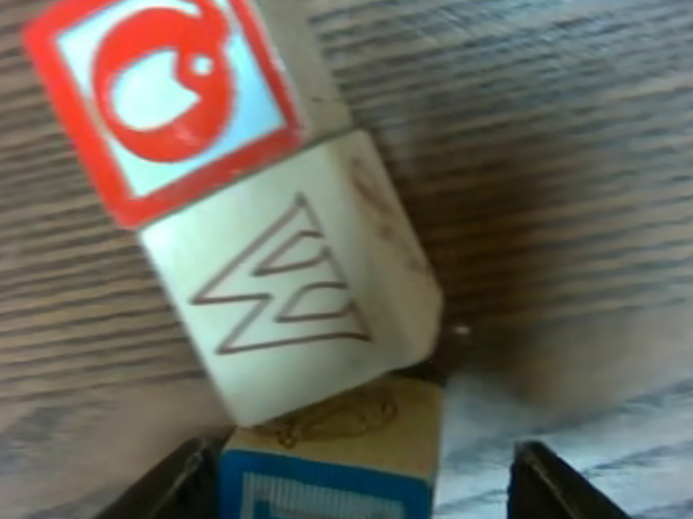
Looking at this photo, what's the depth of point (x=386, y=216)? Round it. I'd estimate 9 cm.
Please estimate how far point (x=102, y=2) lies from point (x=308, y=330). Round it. Around 5 cm, point to point.
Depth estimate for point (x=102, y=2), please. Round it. Close to 8 cm.
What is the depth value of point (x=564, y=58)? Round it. Looks like 10 cm.
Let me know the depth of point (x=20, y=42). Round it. 11 cm.
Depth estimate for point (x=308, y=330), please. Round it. Maybe 8 cm.
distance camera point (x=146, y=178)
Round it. 8 cm, roughly.
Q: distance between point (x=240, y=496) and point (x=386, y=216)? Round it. Around 4 cm, point to point.
